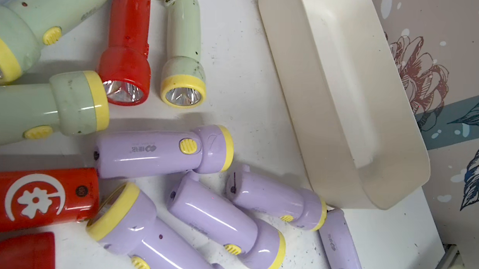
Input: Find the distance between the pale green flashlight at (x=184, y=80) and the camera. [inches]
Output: I'd say 9.5 inches.
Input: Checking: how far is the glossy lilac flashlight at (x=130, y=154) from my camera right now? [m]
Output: About 0.201 meters.
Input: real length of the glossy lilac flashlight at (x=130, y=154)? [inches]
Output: Best guess, 4.7 inches.
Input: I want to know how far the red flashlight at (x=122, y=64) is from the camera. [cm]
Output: I'd say 21.2 centimeters.
